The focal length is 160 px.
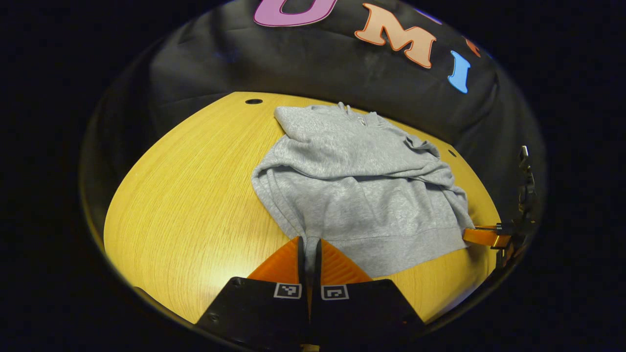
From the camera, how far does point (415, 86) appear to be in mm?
387

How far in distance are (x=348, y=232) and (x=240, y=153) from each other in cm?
19.9

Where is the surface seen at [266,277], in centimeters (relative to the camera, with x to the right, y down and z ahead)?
(-2.9, 7.2, 7.7)

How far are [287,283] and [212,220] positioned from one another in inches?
4.64

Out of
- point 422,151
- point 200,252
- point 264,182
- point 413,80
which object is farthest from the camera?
point 413,80

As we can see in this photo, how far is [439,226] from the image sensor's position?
0.17 meters

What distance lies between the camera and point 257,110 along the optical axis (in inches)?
13.54

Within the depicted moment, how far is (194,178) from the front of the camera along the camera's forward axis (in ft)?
0.56

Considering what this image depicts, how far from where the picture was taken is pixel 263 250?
13.4 centimetres

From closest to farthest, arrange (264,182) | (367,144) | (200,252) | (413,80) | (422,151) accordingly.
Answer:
(200,252) < (264,182) < (367,144) < (422,151) < (413,80)

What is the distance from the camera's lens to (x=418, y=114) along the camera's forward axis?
462mm

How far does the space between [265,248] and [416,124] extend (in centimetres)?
68.1

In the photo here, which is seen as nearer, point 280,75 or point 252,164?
point 252,164

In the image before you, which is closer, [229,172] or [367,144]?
[229,172]

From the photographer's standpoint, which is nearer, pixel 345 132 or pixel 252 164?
pixel 252 164

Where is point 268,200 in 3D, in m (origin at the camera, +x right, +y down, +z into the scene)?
(-0.050, 0.029, 0.171)

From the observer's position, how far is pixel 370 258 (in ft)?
0.45

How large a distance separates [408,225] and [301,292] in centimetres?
17.6

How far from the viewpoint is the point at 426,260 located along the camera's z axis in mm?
138

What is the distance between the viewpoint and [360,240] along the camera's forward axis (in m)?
0.15

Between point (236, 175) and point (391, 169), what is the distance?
0.746 ft

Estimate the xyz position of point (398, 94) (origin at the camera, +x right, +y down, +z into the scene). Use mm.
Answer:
(316, -348, 433)

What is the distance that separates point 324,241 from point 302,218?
41 millimetres
